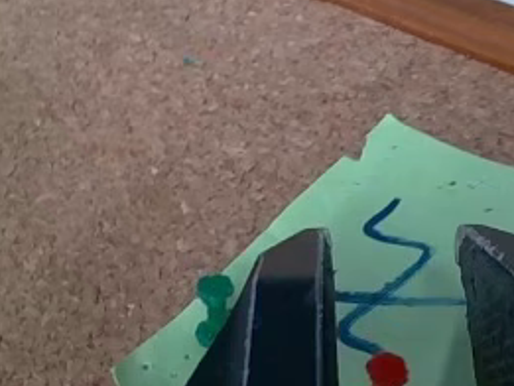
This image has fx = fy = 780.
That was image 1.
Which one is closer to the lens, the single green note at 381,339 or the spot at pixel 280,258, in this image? spot at pixel 280,258
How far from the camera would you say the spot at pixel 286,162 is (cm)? 15.3
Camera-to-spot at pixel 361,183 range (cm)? 14.7
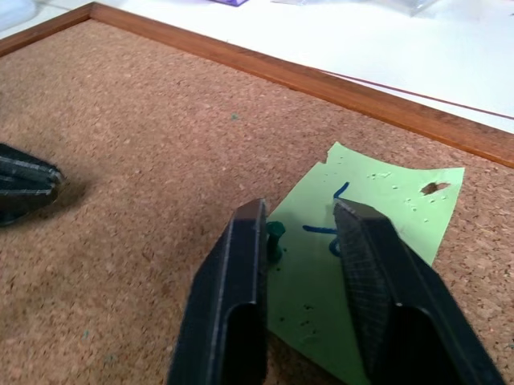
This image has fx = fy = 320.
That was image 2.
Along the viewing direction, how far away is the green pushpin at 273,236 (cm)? 10.0
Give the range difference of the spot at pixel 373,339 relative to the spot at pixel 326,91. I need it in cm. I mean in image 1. -4.2
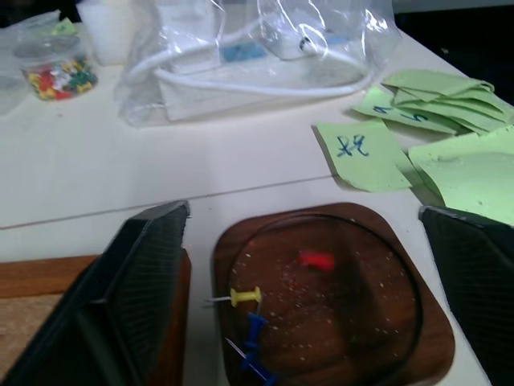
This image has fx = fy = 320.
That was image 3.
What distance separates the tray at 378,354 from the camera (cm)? 12.2
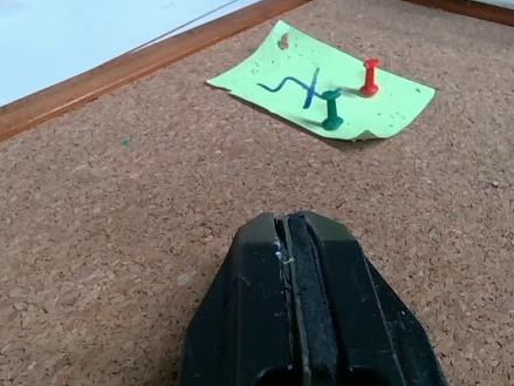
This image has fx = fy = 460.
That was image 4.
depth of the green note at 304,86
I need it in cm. 18.9
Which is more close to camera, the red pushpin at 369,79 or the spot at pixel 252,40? red pushpin at 369,79
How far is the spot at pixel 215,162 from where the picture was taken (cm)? 15.0
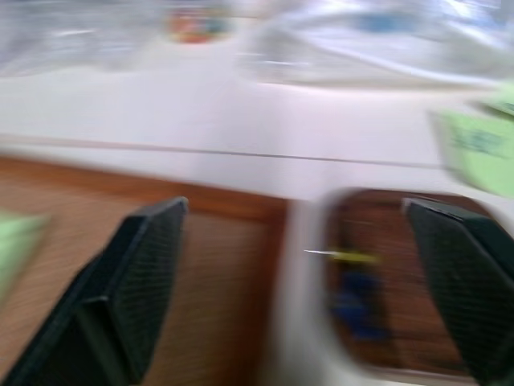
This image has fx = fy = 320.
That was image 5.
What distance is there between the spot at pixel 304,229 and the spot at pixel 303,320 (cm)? 4.6
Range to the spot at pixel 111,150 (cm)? 22.4
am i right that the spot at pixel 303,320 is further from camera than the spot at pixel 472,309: yes
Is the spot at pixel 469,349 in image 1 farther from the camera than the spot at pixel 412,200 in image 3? no
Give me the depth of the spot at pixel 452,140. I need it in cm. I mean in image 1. 15.1
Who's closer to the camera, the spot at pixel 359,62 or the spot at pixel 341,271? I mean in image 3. spot at pixel 341,271
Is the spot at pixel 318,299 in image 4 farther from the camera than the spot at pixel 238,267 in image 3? no
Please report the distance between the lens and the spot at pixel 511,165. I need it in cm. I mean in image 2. 12.0
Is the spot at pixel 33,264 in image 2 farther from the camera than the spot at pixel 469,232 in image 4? no
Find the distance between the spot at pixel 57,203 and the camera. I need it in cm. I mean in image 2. 12.0
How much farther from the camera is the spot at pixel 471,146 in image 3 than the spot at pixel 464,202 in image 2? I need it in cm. 10.1
